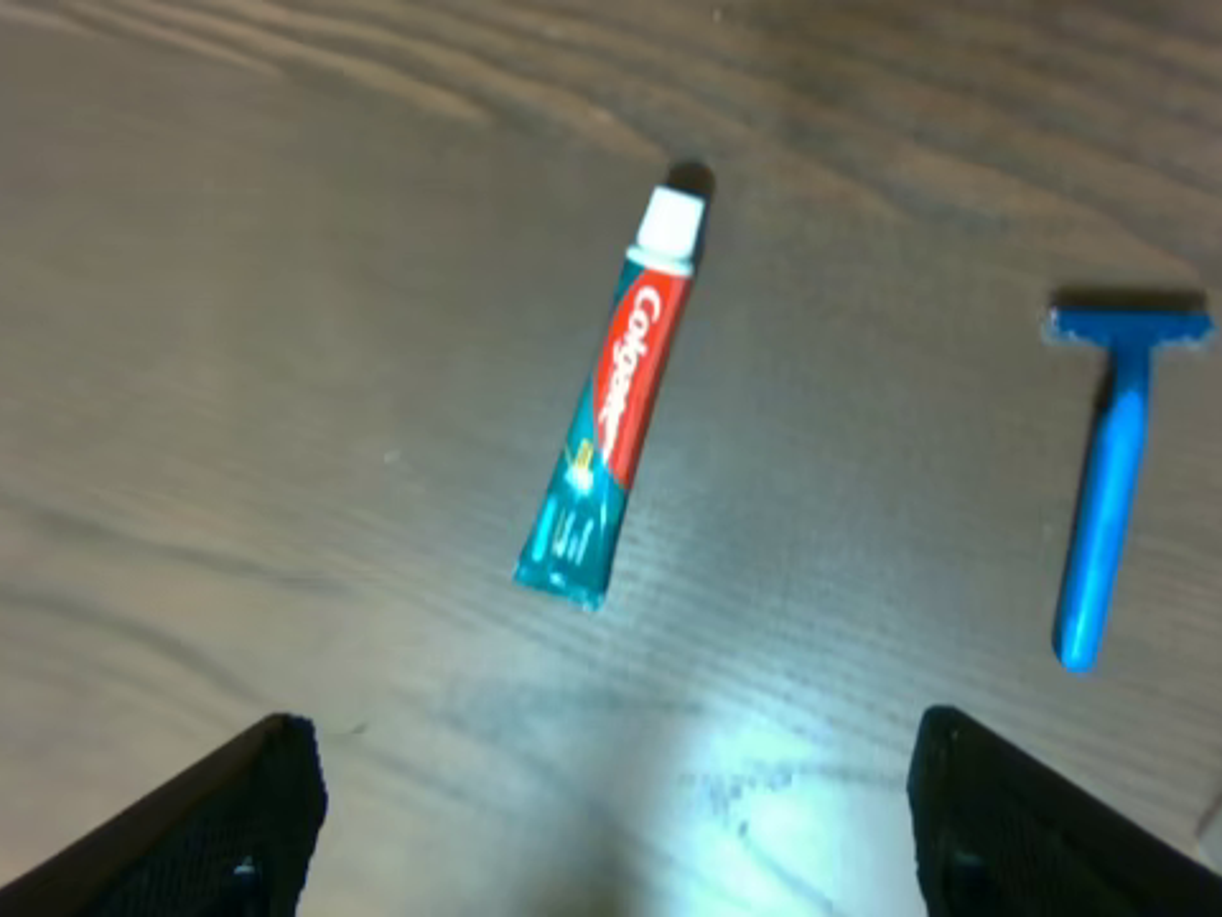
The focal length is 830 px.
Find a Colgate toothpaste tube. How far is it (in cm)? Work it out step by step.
Pixel: (568, 551)
Opposite edges: (557, 591), (689, 195)
Size in pixels = √((689 - 557)² + (591 - 195)²) = 417 px
Actual size ≈ 14.0 cm
Depth = focal length · actual size / size in pixels = 830 · 14.0 / 417 = 27.9 cm
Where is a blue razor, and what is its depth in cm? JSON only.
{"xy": [1129, 332], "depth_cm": 23.6}
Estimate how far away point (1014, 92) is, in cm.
23.6
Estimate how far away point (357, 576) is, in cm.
32.6
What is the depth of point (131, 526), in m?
0.34
